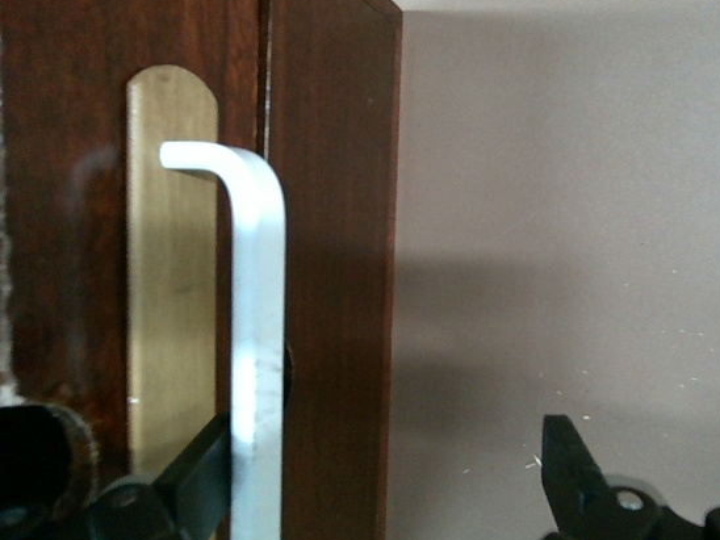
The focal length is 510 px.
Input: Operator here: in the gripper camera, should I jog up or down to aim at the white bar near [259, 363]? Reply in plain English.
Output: I'd say up.
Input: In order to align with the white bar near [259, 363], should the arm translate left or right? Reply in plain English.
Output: Left, that's it.
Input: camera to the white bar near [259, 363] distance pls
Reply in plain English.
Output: 13.1cm or so.
